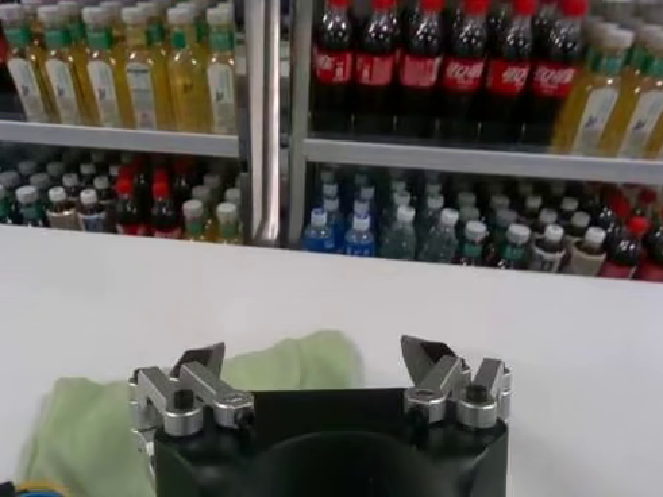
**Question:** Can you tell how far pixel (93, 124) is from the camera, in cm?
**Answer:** 80.0

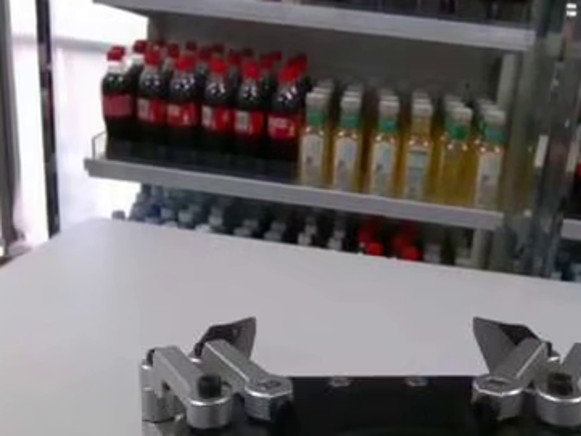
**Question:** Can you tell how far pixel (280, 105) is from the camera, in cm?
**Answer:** 107.8

